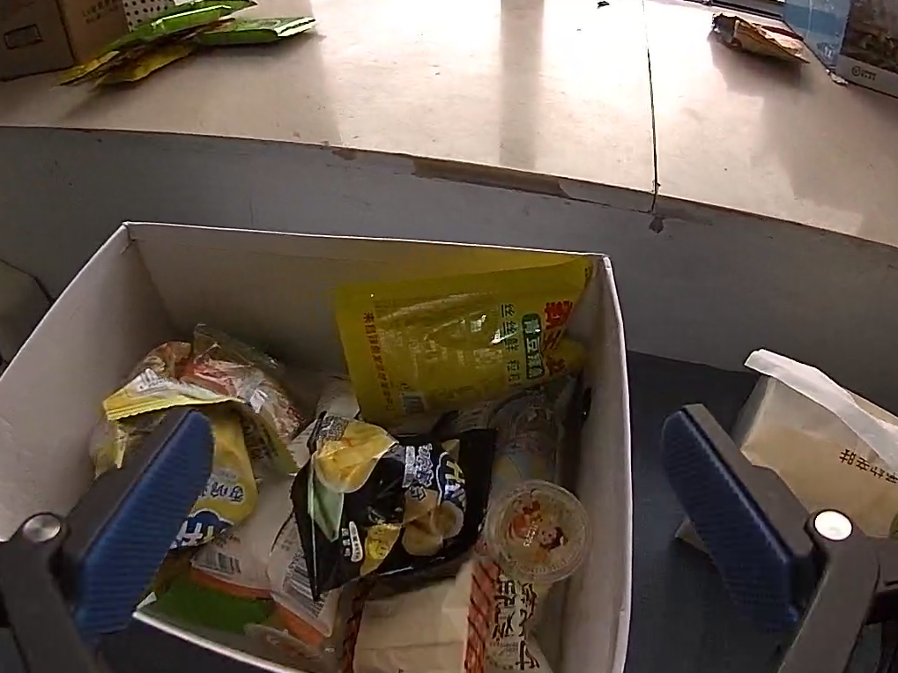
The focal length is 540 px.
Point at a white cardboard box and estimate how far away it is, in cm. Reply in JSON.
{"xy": [159, 277], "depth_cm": 32.3}
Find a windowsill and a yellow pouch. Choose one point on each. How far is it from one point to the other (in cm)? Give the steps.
Windowsill: pixel (508, 83), depth ≈ 40.0 cm
Yellow pouch: pixel (439, 345), depth ≈ 25.8 cm
Gap across the image ≈ 18.5 cm
Depth gap = 40.0 − 25.8 = 14.2 cm
Straight-line distance = √(gap across the image² + depth gap²) = √(18.5² + 14.2²) = 23.3 cm
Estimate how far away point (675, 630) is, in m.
0.210
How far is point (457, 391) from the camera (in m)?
0.266
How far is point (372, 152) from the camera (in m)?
0.329
